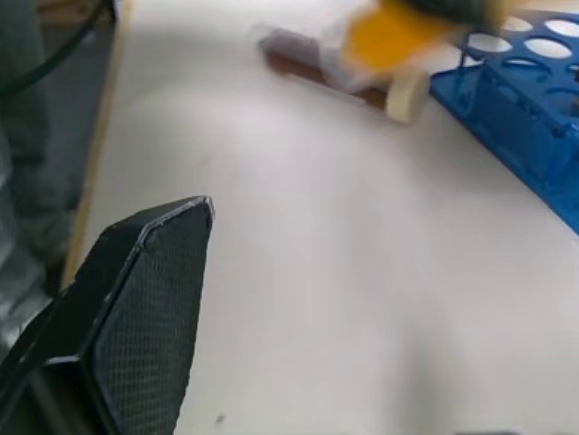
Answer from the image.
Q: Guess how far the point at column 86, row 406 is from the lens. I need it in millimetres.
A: 65 millimetres
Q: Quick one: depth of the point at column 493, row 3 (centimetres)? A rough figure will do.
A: 19 centimetres
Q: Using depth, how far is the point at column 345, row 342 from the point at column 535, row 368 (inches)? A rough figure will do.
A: 3 inches
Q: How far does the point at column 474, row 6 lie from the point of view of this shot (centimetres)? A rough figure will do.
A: 19 centimetres
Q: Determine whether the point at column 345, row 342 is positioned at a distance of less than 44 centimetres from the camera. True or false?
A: True
